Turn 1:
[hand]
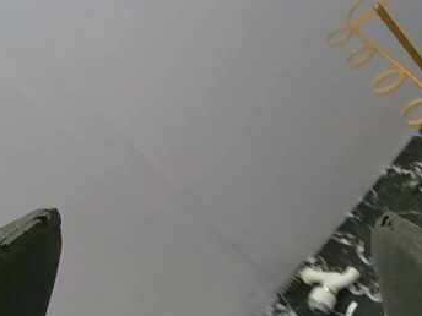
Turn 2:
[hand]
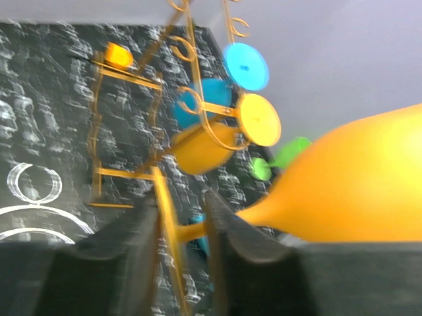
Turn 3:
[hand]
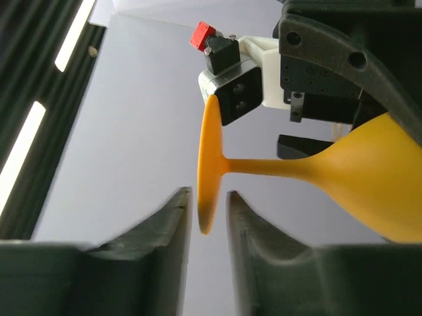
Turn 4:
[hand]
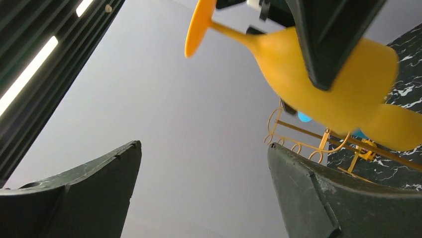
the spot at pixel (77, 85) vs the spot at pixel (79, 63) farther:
The spot at pixel (79, 63).
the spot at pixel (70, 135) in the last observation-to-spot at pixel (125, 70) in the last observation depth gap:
106 mm.
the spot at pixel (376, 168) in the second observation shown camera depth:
137 mm.
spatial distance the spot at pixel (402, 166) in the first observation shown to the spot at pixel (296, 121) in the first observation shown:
220 mm.
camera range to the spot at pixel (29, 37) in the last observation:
2148 mm.
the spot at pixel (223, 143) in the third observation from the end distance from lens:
418 mm.
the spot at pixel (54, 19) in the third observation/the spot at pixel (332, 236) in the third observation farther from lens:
The spot at pixel (54, 19) in the third observation.
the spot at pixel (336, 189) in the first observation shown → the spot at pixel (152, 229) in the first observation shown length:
333 mm.
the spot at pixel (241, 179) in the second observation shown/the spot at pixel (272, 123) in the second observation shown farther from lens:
The spot at pixel (241, 179) in the second observation shown.
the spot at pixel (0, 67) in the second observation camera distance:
509 mm.
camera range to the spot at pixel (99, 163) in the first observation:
765 mm.
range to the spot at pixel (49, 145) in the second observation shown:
524 mm.
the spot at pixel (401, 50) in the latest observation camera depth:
711 mm.
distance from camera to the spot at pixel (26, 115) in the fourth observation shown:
2401 mm.
